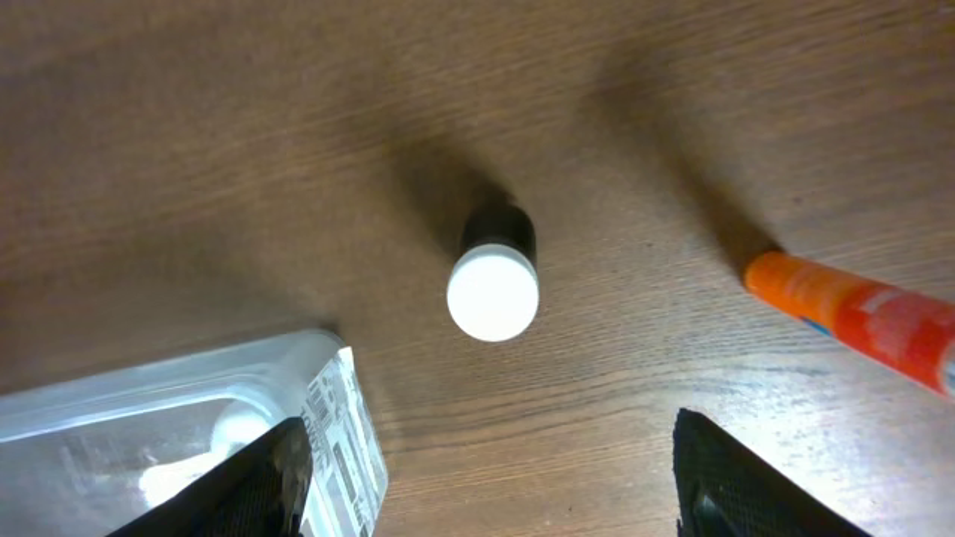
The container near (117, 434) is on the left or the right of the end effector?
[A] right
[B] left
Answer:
B
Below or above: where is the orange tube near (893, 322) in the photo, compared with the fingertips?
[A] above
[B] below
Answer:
A
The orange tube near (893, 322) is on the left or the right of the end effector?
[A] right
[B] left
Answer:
A
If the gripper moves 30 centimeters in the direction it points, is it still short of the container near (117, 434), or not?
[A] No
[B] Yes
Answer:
A
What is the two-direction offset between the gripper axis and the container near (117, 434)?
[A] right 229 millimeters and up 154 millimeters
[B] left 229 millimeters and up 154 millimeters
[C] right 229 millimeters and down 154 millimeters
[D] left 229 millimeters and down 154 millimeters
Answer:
D
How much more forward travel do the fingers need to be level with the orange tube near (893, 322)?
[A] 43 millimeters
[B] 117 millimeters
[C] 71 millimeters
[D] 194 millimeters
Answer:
C
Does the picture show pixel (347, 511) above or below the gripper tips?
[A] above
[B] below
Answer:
B
